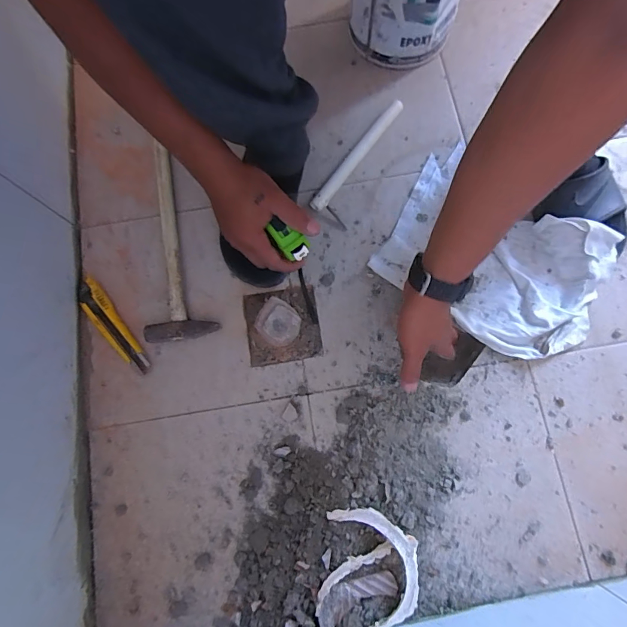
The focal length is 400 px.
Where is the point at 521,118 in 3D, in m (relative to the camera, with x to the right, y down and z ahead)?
(0.168, -0.157, 0.319)

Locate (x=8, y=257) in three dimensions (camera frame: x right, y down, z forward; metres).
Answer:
(-0.356, -0.065, 0.462)

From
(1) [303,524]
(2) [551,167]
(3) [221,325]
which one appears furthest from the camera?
(3) [221,325]

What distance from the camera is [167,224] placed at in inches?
22.52

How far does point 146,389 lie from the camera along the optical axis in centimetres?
54.6

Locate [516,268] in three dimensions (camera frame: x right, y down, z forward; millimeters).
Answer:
(284, -62, 554)

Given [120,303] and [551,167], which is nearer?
[551,167]

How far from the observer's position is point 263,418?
535 mm

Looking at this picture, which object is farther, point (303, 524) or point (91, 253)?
point (91, 253)

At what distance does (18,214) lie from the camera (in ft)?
1.581

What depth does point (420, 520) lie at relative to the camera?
49.3 cm

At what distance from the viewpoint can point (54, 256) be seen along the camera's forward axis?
54.2 cm

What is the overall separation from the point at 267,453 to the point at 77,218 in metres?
0.450

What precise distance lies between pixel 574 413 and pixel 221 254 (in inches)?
20.97

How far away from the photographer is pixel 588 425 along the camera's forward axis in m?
0.516

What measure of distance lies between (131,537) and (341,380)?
339mm

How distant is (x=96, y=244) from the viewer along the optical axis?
59.6 cm

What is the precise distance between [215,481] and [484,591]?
1.167ft

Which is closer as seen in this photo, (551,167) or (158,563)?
(551,167)

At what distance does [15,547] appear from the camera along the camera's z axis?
1.332ft

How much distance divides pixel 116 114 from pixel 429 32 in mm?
506

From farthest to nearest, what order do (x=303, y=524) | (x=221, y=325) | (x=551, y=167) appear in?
1. (x=221, y=325)
2. (x=303, y=524)
3. (x=551, y=167)

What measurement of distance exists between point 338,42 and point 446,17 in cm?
17.5
